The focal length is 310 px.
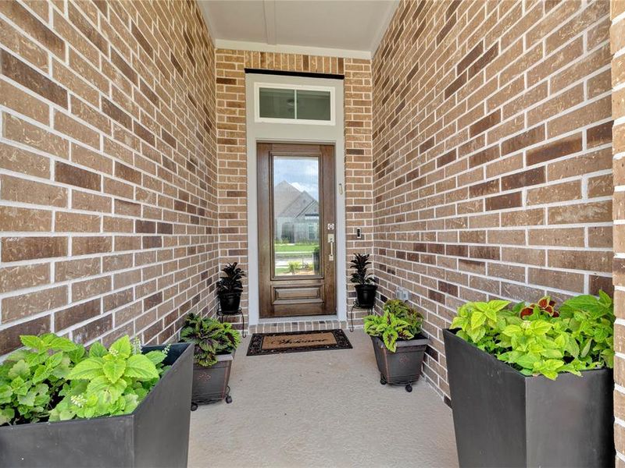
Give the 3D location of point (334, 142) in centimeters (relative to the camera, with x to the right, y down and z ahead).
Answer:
(26, -103, 346)

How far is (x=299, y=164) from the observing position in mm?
3522

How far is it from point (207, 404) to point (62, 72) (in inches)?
72.9

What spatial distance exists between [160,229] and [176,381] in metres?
1.13

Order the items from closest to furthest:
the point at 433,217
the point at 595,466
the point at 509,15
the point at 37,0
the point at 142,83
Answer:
1. the point at 595,466
2. the point at 37,0
3. the point at 509,15
4. the point at 142,83
5. the point at 433,217

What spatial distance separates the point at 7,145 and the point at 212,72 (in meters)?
2.81

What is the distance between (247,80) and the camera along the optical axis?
3.39 metres

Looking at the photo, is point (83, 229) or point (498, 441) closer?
point (498, 441)

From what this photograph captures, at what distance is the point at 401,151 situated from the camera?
2643mm

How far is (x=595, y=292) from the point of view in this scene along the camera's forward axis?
39.2 inches

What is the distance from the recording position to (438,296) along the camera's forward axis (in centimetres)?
201

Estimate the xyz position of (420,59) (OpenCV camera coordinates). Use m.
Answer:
(0.80, -1.29, 2.25)

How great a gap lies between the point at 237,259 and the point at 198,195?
3.15 ft

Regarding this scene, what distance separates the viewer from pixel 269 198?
347 centimetres

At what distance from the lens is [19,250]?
0.89 m

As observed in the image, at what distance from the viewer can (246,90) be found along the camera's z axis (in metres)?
3.38

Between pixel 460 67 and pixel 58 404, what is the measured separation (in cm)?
220

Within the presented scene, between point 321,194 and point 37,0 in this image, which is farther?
point 321,194

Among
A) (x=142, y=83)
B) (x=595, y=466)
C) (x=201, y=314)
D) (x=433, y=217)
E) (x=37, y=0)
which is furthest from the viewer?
(x=201, y=314)

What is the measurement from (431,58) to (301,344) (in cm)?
256

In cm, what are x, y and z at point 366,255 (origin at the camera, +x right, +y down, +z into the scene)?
(61, 24, 342)

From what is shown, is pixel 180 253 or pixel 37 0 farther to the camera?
pixel 180 253

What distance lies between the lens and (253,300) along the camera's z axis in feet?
11.1
